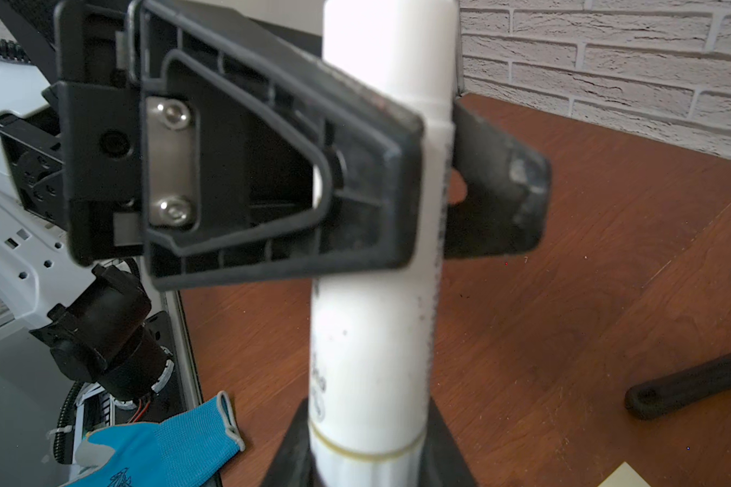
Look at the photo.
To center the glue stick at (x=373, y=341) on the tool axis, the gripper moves 0.1 inches right and 1.7 inches up.
